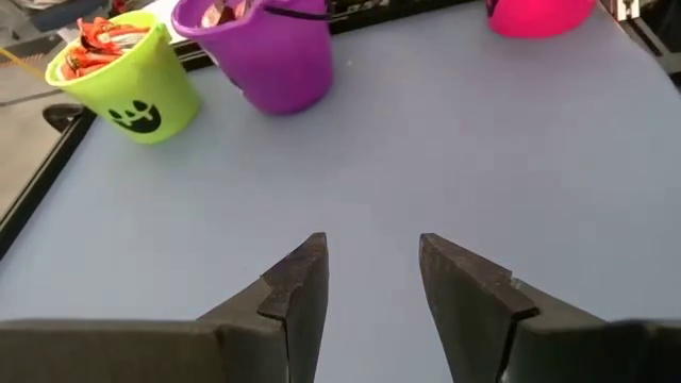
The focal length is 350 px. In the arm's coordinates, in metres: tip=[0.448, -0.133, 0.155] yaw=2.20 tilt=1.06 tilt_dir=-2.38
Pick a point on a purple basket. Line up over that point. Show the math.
Purple basket: pixel (268, 48)
Spot straight below the gripper: (416, 370)
Gap right in the picture ≈ -0.094 m
Gap up in the picture ≈ 0.262 m
Picture right, in the arm's axes = (cos(yaw), sin(yaw)) = (cos(2.20), sin(2.20)) = (-0.589, 0.808)
Picture up, in the arm's axes = (-sin(yaw), cos(yaw)) = (-0.808, -0.589)
Move = gap right × picture right + gap up × picture up = -0.094 × (-0.589, 0.808) + 0.262 × (-0.808, -0.589) = (-0.156, -0.230) m
Target = tip + move = (0.448, -0.133) + (-0.156, -0.230) = (0.292, -0.363) m
Distance to move = √((-0.156)² + (-0.230)²) = 0.278 m
Already lined up (within 0.02 m)? 0.278 ≥ 0.02, so no
